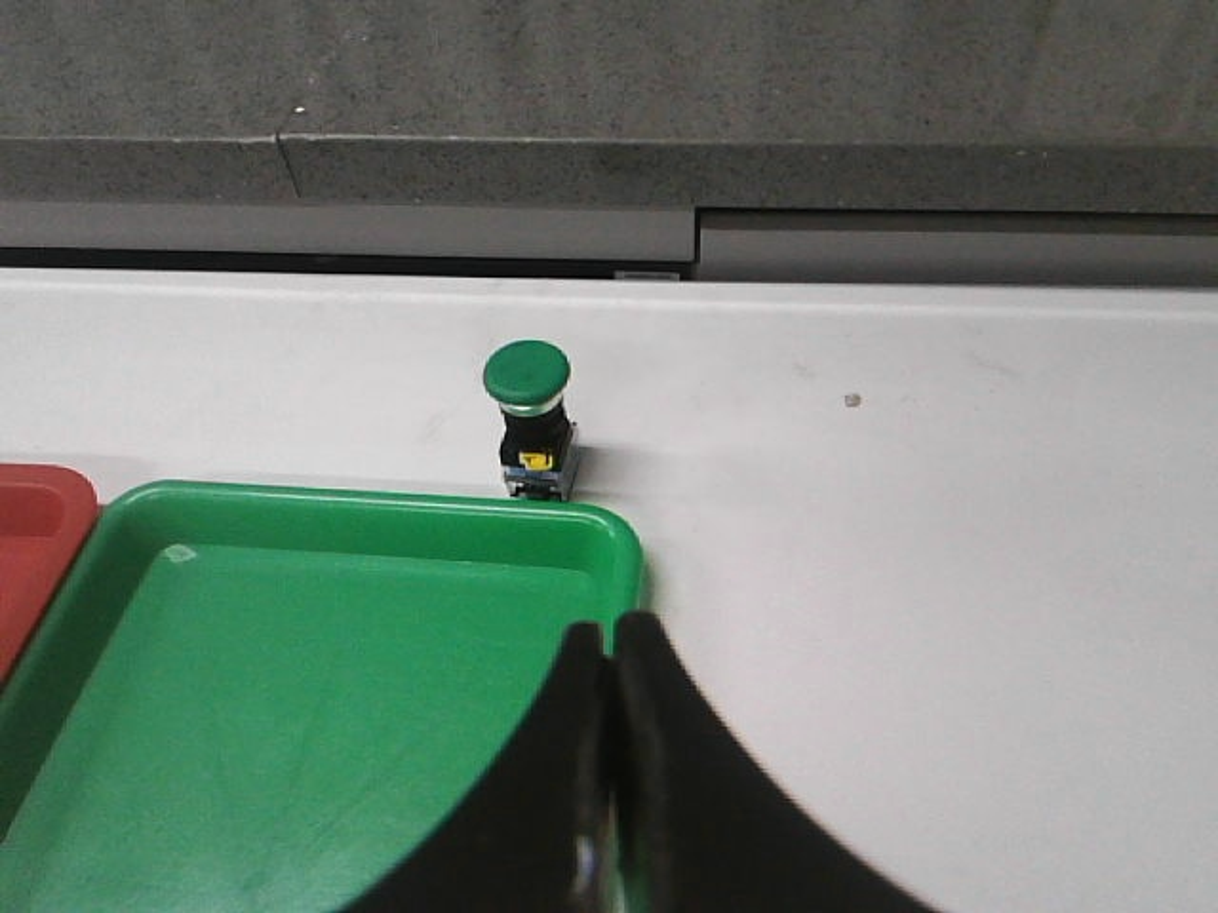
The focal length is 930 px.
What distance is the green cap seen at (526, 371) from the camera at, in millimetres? 402
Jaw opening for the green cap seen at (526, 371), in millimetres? 36
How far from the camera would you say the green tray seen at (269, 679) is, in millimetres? 399
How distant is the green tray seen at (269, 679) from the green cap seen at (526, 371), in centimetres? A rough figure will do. 17
